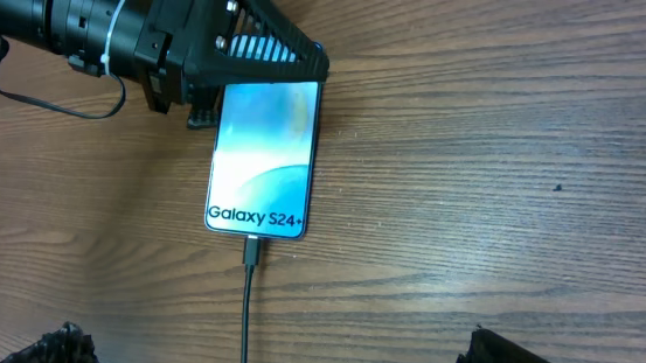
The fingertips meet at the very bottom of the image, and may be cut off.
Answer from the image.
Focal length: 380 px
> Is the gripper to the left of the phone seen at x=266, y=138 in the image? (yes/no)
No
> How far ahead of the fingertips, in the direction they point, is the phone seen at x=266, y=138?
22.8 centimeters
